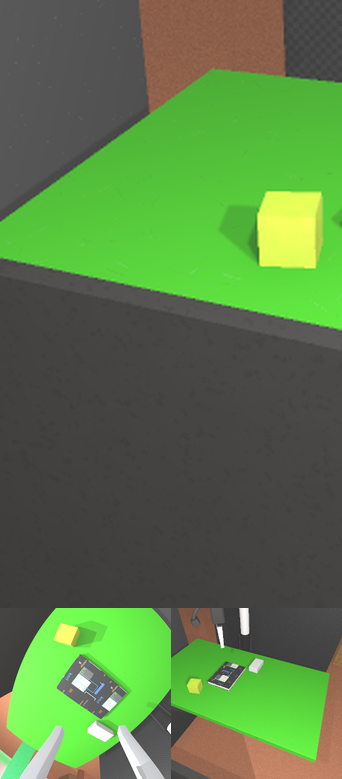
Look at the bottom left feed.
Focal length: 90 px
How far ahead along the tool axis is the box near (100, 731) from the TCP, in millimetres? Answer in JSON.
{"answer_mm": 178}
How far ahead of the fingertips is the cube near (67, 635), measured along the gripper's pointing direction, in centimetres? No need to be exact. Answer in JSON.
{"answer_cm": 15}
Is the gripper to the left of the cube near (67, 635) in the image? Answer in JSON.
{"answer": false}
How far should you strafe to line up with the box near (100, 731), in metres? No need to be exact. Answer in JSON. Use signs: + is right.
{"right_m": 0.04}
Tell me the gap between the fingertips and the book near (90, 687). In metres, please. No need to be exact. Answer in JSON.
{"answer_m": 0.19}
